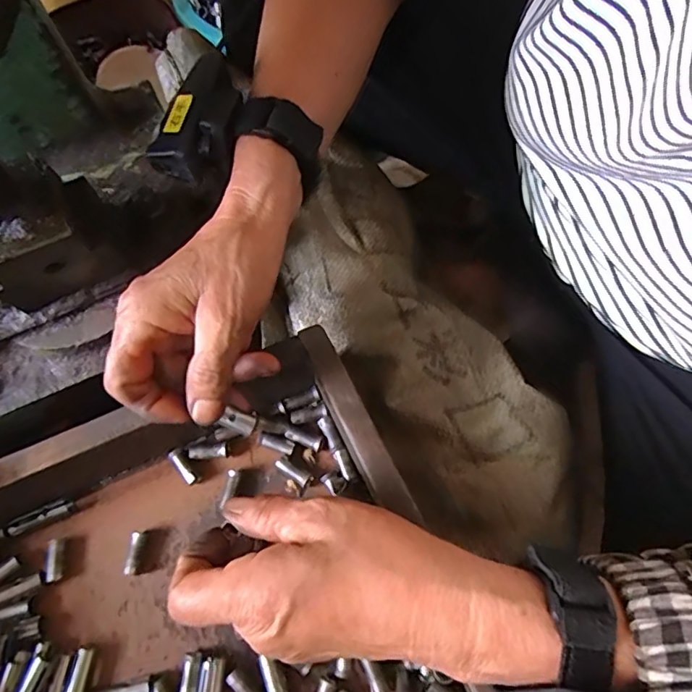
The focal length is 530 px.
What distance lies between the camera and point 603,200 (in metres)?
0.305

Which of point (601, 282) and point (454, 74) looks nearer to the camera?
point (601, 282)

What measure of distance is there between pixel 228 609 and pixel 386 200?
338 mm

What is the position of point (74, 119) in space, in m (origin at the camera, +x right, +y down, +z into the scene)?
(-0.195, -0.163, 0.384)

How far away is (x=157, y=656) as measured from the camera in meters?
0.308

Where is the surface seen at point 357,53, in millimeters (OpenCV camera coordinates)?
(7, -189, 345)

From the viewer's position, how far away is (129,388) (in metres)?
0.270

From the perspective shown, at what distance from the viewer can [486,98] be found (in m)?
0.559

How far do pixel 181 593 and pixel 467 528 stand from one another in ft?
0.610

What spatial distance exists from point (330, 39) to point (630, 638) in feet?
1.106

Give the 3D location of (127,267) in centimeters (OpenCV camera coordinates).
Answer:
(-14.1, -5.1, 34.5)

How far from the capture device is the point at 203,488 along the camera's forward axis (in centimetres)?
34.7

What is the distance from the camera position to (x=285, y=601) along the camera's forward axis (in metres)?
0.211

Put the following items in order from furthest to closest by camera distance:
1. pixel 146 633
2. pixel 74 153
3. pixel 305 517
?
pixel 74 153, pixel 146 633, pixel 305 517

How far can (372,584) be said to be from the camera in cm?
21.2

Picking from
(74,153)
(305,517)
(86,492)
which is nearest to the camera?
(305,517)

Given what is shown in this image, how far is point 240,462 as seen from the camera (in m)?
0.354

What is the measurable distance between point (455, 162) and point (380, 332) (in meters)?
0.291

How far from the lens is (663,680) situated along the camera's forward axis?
19.8 cm

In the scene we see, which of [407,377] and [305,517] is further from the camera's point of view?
[407,377]

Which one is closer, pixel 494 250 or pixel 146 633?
pixel 146 633

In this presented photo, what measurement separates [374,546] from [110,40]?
820 millimetres

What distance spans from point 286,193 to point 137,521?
225 millimetres
